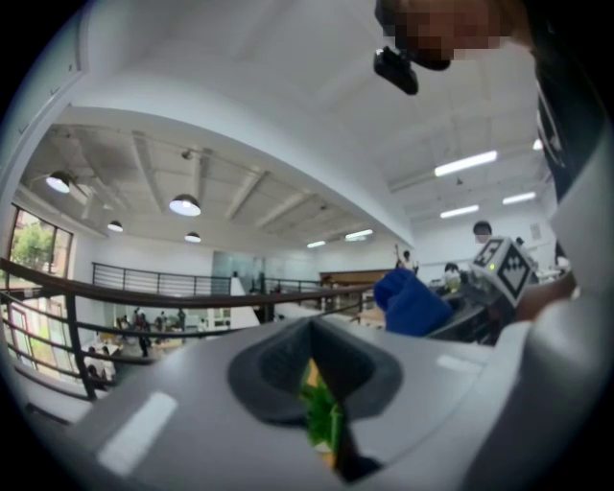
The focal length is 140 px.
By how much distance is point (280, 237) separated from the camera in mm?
6466

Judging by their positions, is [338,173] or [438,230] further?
[438,230]

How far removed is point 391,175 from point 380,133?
1416 mm

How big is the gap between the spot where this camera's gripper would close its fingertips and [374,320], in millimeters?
1330

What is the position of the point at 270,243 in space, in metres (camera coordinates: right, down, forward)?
(-1.723, -0.158, 6.325)

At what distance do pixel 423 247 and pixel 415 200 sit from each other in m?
1.966

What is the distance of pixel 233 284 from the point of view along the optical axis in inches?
194.83

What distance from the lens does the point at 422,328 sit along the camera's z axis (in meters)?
0.137

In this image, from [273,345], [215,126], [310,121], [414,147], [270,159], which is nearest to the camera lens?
[273,345]

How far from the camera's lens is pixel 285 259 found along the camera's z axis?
21.227 feet

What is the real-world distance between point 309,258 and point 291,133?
555.5 centimetres

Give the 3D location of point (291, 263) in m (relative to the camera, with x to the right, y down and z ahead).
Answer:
(-0.797, 0.758, 6.513)

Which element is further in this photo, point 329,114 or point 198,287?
point 198,287

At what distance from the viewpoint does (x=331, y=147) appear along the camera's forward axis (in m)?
1.915

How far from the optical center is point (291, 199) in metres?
4.256

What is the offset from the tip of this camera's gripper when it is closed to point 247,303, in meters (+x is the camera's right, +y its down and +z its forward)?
(-0.422, 0.330, 0.783)

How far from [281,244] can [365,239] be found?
366.8 cm

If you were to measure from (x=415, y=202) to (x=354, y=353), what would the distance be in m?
5.706

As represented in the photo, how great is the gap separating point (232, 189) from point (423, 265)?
23.592ft

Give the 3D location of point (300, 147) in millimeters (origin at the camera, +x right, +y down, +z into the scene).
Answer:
(-90, -1132, 1454)

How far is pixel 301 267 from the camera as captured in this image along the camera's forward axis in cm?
656.1

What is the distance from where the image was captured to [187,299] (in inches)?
26.23

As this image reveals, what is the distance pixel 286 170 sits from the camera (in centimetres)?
134.7

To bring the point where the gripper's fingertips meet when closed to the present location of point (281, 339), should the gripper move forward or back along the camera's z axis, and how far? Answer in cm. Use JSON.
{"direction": "back", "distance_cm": 3.6}

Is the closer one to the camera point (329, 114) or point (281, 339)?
point (281, 339)

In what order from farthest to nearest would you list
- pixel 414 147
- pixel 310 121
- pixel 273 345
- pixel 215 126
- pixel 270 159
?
pixel 414 147, pixel 310 121, pixel 270 159, pixel 215 126, pixel 273 345

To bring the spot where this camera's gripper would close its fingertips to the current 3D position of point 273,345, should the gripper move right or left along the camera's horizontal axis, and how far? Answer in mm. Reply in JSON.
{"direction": "left", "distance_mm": 26}
